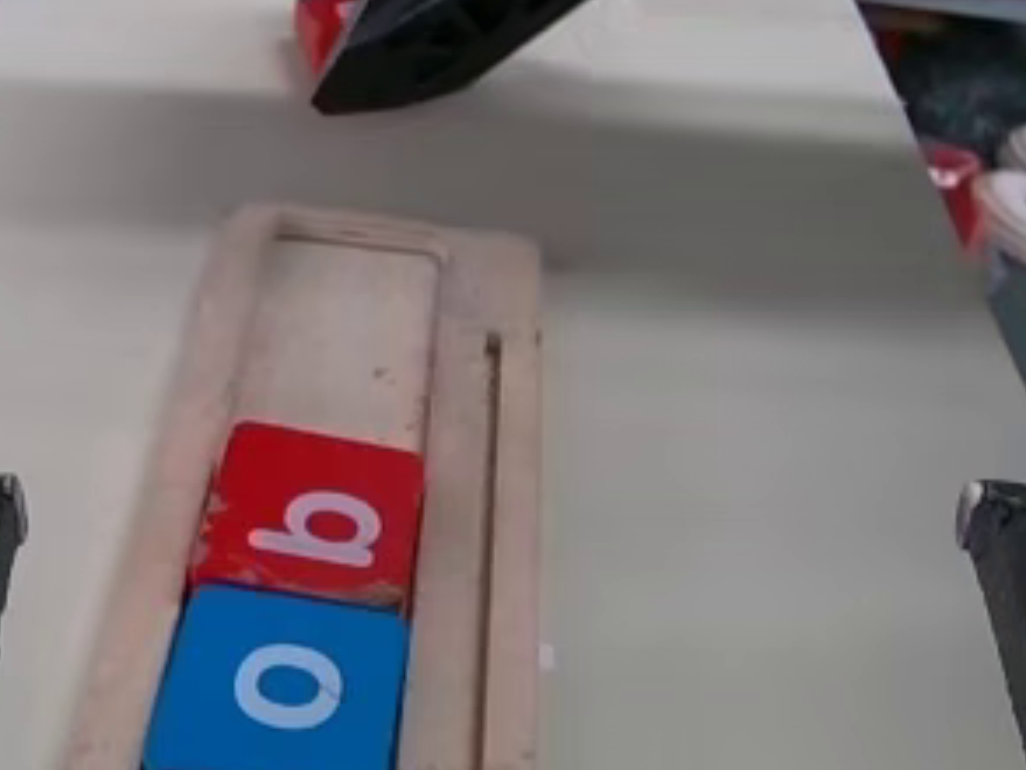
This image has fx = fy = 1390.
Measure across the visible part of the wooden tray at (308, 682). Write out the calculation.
Actual size ≈ 6.1 cm
Edge pixels: (97, 653), (534, 713)
Apparent size = sqrt((534 - 97)^2 + (713 - 653)^2) = 441 px
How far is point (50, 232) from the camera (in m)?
0.263
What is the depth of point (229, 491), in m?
0.207
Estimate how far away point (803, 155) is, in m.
0.309
